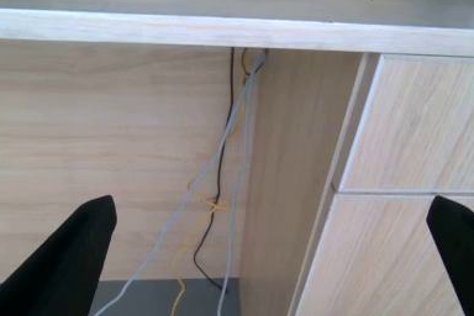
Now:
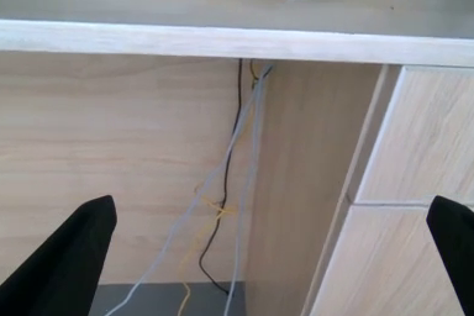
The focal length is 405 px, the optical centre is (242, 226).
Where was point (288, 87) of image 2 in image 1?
[277, 81]
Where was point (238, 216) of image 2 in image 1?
[232, 212]
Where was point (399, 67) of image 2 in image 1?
[377, 55]
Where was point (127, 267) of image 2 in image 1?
[121, 263]
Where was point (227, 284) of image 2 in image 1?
[221, 280]
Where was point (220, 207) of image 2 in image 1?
[213, 203]
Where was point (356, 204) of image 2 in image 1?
[340, 192]
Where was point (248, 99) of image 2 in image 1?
[240, 94]
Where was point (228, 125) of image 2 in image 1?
[221, 120]
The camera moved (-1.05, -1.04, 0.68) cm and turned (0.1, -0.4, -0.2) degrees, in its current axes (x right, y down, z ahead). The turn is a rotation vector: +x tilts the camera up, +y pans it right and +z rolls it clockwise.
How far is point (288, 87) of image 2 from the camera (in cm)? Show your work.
Match in image 1: (277, 81)
Lens distortion: small
Without the rotation = (277, 81) rotated by (-0.1, 0.4, 0.2) degrees = (280, 82)
Parallax in x = 280 - 288 = -8 px, too small to triangulate
Estimated depth ≈ 62.4 cm
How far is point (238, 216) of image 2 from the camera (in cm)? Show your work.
Match in image 1: (232, 212)
Lens distortion: small
Without the rotation = (232, 212) rotated by (-0.1, 0.4, 0.2) degrees = (235, 213)
Parallax in x = 235 - 238 = -3 px, too small to triangulate
Estimated depth ≈ 113.0 cm
